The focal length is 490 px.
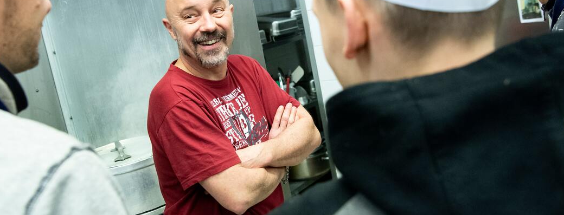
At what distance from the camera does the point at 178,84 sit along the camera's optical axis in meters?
1.60

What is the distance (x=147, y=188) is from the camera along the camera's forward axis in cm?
202

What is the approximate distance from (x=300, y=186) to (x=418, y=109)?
237cm

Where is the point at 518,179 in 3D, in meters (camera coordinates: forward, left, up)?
(0.52, -0.24, -0.07)

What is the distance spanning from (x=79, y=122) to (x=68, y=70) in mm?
276

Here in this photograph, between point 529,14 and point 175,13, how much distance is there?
6.29ft

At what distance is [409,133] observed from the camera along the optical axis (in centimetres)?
51

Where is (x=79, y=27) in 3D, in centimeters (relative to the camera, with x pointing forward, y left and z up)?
(239, 101, 40)

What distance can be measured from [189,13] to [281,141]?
0.58 m

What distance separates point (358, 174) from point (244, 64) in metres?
1.39

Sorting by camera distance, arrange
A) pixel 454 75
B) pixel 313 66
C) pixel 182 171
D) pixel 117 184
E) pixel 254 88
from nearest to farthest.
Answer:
1. pixel 454 75
2. pixel 117 184
3. pixel 182 171
4. pixel 254 88
5. pixel 313 66

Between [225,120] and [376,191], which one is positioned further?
[225,120]

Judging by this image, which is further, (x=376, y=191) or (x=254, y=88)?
(x=254, y=88)

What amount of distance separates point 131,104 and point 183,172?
3.27 feet

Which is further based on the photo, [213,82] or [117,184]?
[213,82]

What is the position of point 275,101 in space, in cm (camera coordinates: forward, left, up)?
(187, 3, 3)

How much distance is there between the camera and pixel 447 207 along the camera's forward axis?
51 cm

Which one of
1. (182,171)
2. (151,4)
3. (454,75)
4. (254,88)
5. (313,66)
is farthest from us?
(313,66)

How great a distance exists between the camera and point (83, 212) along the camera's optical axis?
1.87 ft

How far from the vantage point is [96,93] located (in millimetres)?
2453

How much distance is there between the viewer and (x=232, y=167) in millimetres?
1502

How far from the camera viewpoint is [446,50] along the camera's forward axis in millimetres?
579

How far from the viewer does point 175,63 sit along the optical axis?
179cm
